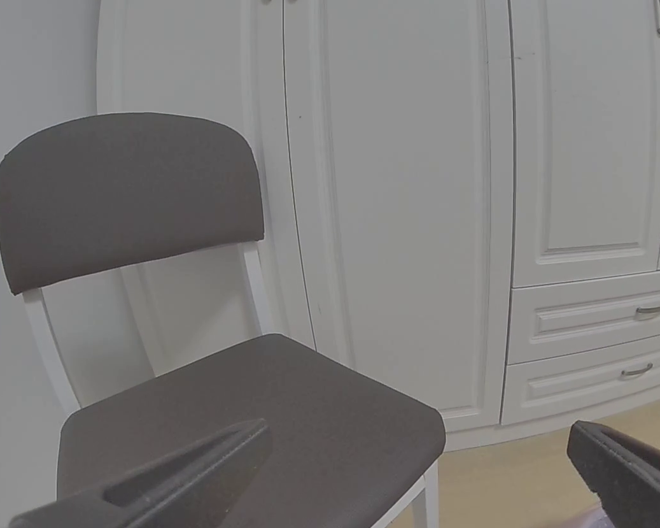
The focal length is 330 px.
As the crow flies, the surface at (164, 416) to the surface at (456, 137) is 0.60 m.
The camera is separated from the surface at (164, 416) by 0.37 m.
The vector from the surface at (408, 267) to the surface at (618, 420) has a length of 0.77 m.
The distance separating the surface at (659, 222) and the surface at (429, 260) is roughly 0.55 m.
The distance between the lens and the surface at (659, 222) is 0.49 m.
